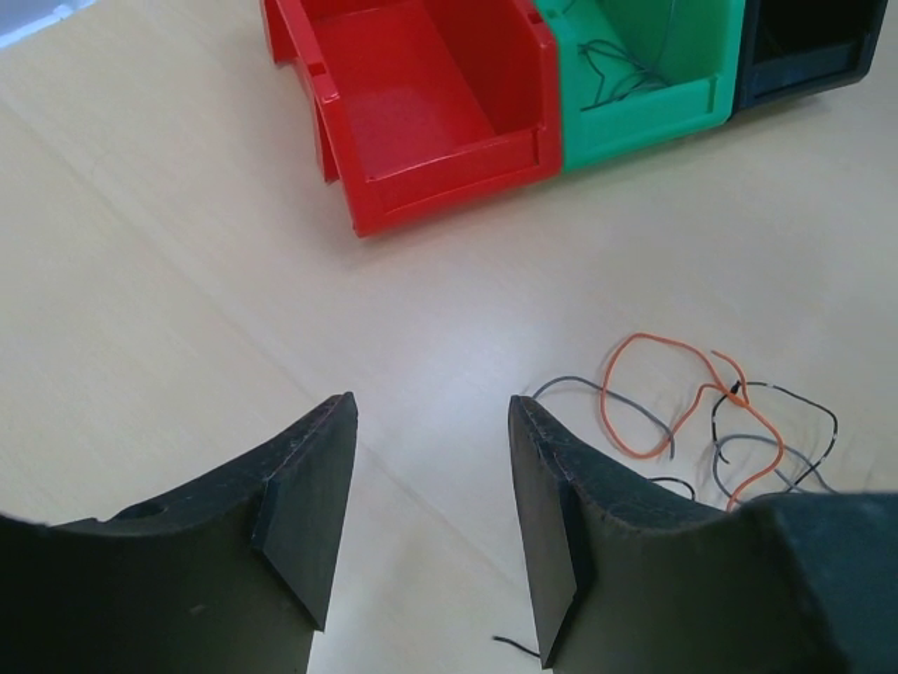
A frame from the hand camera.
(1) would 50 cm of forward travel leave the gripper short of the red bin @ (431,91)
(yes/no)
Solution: No
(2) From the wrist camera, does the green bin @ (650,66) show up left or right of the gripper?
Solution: Right
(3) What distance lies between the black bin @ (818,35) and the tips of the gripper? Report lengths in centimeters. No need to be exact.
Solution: 41 cm
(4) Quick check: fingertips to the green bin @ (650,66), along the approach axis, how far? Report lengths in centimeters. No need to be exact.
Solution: 29 cm
